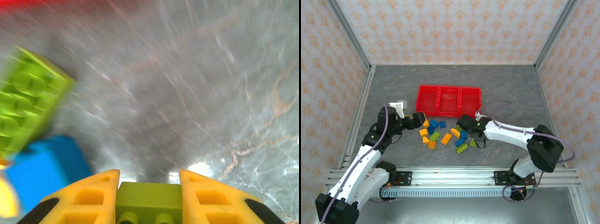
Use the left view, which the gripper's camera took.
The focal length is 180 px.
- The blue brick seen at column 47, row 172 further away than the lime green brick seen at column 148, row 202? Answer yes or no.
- yes
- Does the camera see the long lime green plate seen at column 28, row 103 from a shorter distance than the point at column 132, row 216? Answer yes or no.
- no
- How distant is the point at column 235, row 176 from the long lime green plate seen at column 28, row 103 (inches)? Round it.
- Close to 6 in.
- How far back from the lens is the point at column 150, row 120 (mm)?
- About 132 mm from the camera.
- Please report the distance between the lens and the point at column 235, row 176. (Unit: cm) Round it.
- 13 cm.
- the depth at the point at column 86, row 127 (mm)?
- Depth: 133 mm.
